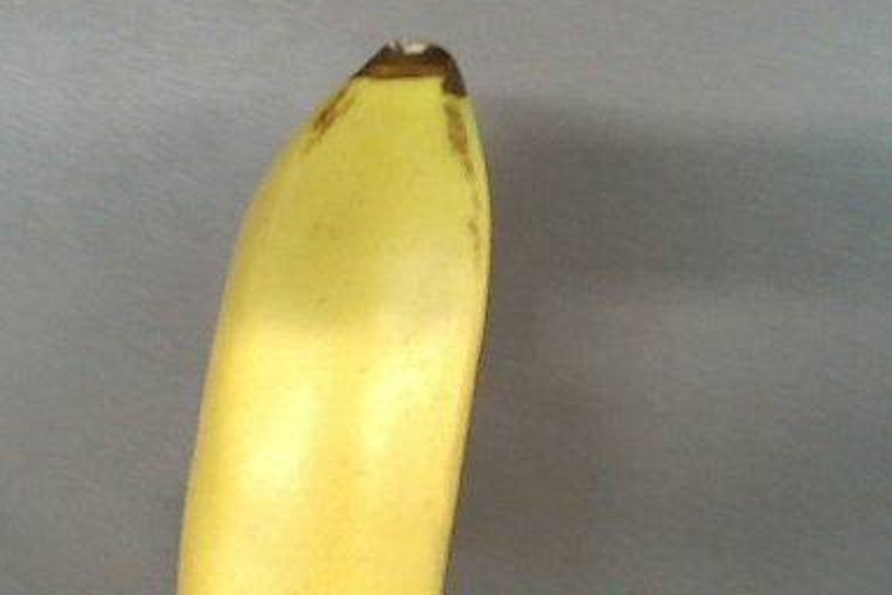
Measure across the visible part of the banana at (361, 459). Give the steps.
True size: about 3.4 cm
Edges: (195, 446), (461, 468)
Size in pixels = sqrt((461 - 195)^2 + (468 - 446)^2) = 267 px
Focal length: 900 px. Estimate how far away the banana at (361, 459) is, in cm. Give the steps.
Distance = focal length * true size / size in pixels = 900 * 3.4 / 267 = 11.5 cm
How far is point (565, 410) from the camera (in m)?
0.196
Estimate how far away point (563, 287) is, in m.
0.191
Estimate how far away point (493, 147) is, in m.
0.187
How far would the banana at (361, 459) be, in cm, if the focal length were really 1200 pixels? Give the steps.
Distance = focal length * true size / size in pixels = 1200 * 3.4 / 267 = 15.3 cm
